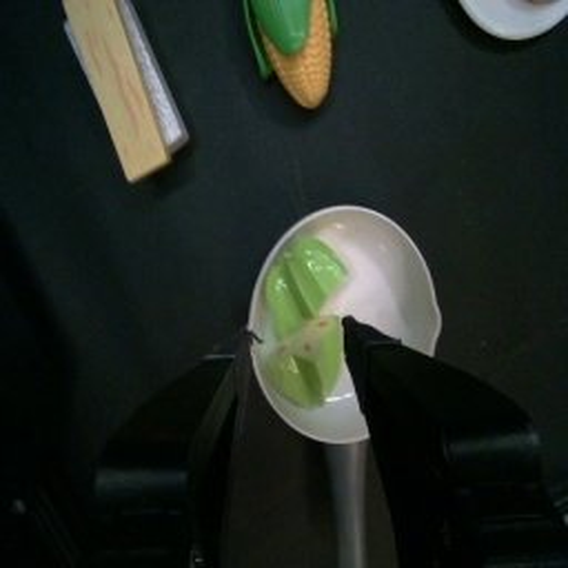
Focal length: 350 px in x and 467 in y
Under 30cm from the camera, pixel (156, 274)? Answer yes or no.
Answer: yes
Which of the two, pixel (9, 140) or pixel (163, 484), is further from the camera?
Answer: Pixel (9, 140).
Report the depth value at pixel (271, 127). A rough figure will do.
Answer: About 24cm from the camera.
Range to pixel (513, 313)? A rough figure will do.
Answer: Roughly 27cm.
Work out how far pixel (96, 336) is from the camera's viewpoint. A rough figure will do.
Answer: Its depth is about 26cm.
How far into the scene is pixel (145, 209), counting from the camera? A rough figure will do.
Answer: About 25cm.
